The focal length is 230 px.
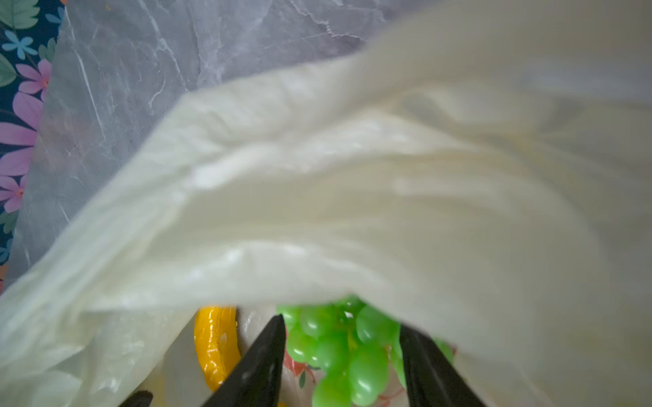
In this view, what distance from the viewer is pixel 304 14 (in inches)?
8.58

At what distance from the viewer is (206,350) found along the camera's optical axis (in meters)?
0.20

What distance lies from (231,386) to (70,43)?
0.49 m

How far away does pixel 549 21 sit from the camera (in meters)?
0.16

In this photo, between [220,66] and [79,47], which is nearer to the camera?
[220,66]

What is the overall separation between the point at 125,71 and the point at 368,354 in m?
0.40

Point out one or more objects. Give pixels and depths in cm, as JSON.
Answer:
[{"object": "yellow banana", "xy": [214, 345], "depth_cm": 19.7}]

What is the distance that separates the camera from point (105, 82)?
0.29 m

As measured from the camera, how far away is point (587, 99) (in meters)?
0.16

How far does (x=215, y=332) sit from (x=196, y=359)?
3.1 cm

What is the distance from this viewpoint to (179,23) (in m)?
0.26

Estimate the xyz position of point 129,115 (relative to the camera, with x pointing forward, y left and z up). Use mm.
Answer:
(280, 253, 95)

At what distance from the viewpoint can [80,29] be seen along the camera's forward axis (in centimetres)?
31.2

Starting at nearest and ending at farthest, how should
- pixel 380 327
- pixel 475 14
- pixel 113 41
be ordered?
pixel 380 327, pixel 475 14, pixel 113 41

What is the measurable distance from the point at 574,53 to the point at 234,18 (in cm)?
29.7

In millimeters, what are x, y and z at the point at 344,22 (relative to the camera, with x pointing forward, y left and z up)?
(206, -8, 149)

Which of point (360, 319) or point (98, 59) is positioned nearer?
point (360, 319)

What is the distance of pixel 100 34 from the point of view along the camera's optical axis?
0.30m
